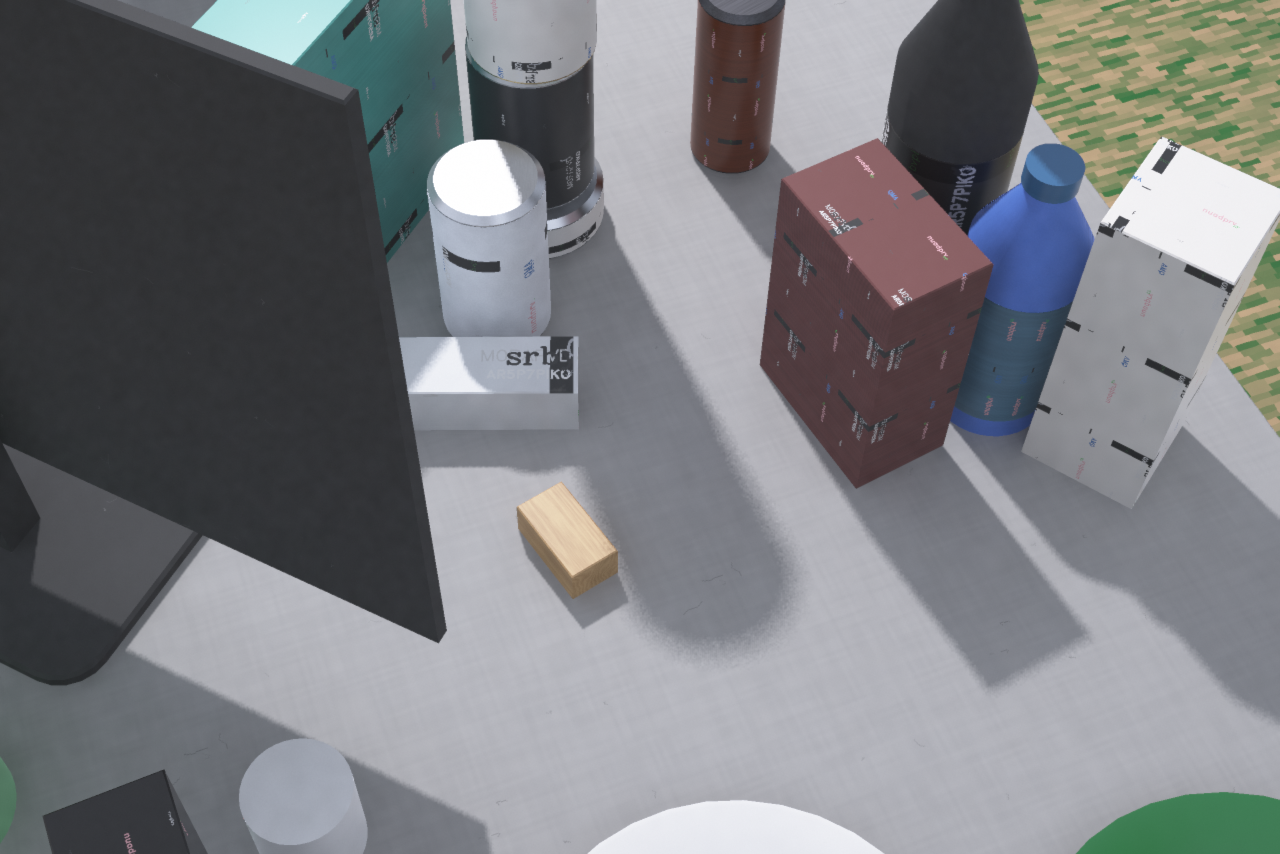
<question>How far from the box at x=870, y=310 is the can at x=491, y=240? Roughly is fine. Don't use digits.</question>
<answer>Twenty-two centimetres.</answer>
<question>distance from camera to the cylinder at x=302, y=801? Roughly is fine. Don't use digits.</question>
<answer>Eighty centimetres.</answer>
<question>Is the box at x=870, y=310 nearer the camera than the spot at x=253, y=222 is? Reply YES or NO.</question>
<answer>NO.</answer>
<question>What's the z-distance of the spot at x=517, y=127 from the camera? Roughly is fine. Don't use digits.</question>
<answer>Ninety-nine centimetres.</answer>
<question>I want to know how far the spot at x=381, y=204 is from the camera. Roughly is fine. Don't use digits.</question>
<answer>One hundred three centimetres.</answer>
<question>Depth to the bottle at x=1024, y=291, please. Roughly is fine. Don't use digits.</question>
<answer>Eighty-nine centimetres.</answer>
